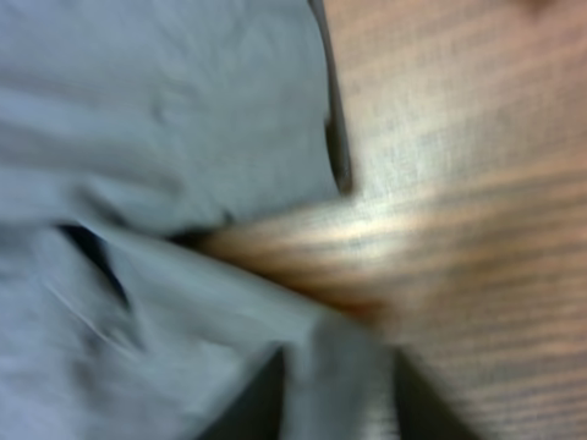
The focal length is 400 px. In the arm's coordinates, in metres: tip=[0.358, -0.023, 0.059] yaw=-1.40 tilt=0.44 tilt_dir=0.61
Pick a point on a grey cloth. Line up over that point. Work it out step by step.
Grey cloth: pixel (138, 108)
Spot straight below the gripper: (371, 297)
Error right in the picture ≈ -0.107 m
Error up in the picture ≈ 0.082 m
Picture right, in the arm's axes = (cos(yaw), sin(yaw)) = (cos(-1.40), sin(-1.40)) = (0.170, -0.985)
Picture up, in the arm's axes = (-sin(yaw), cos(yaw)) = (0.985, 0.170)
Move = error right × picture right + error up × picture up = -0.107 × (0.170, -0.985) + 0.082 × (0.985, 0.170) = (0.063, 0.119) m
New position = tip + move = (0.358, -0.023) + (0.063, 0.119) = (0.421, 0.096) m
Distance to move = √(0.063² + 0.119²) = 0.135 m
Lined up already (within 0.02 m)? 0.135 ≥ 0.02, so no
